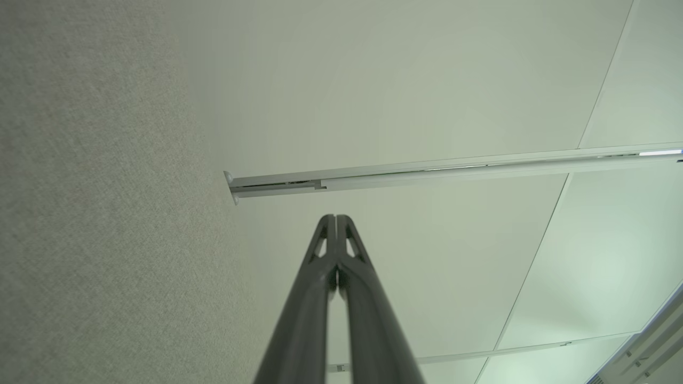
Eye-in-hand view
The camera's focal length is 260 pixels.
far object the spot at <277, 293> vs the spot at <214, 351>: The spot at <277, 293>
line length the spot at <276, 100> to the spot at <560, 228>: 99.2 cm
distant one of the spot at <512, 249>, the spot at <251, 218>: The spot at <512, 249>
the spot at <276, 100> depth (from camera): 62.2 cm
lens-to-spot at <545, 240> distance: 88.8 cm
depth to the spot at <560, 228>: 86.2 cm
